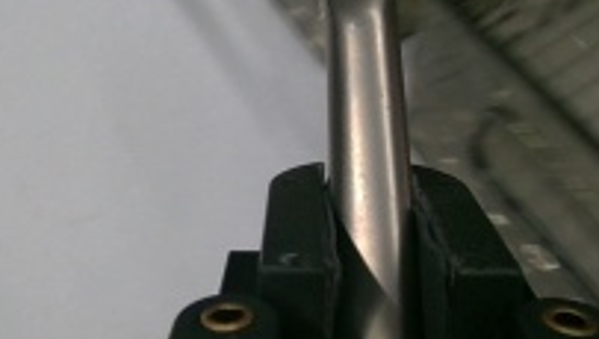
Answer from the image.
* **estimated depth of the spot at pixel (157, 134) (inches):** 8.7
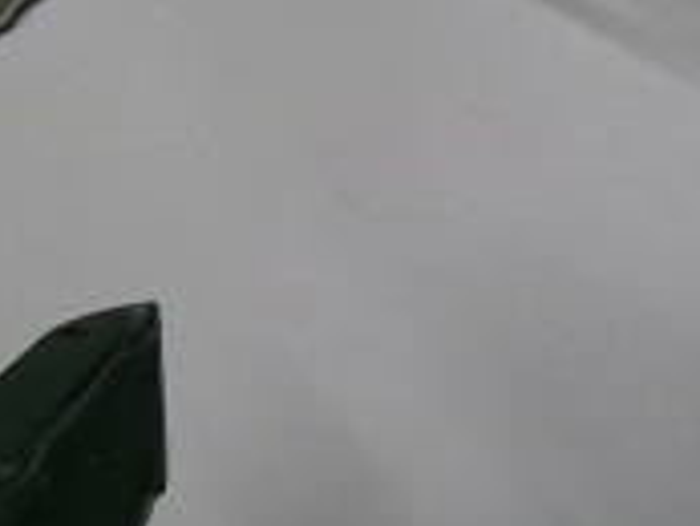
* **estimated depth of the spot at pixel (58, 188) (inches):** 8.0
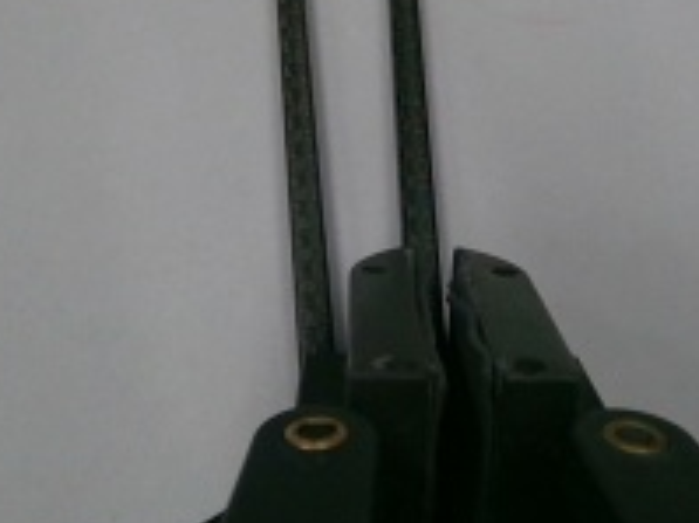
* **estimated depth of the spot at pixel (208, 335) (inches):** 4.3
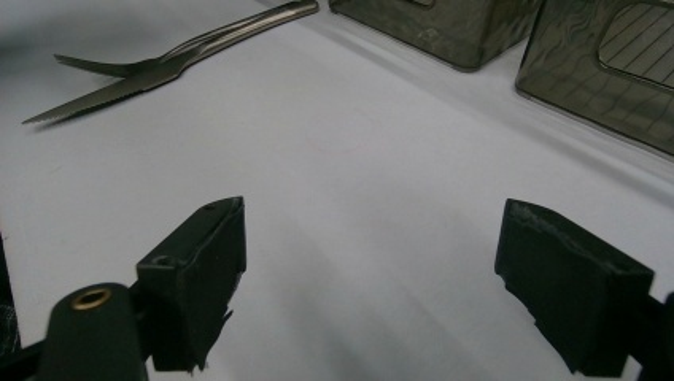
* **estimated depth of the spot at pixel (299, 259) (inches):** 5.7
